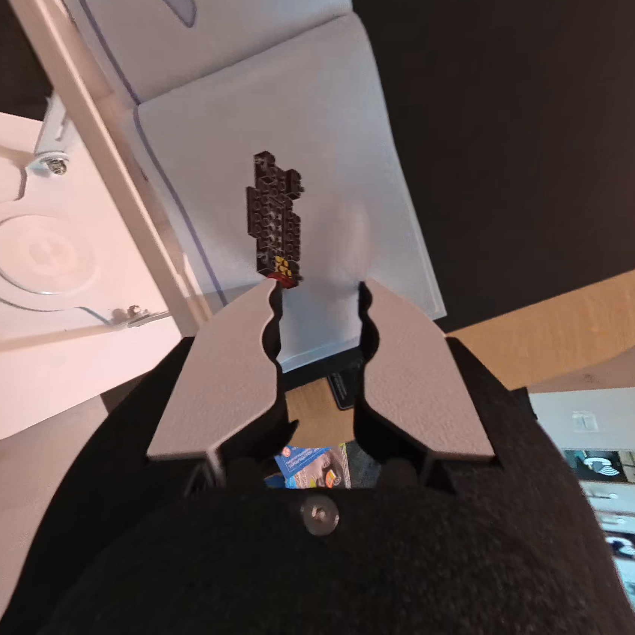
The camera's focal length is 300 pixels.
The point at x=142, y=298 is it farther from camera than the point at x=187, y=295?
yes
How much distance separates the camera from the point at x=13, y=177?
22.3 centimetres
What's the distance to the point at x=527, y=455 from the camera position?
6.3 centimetres
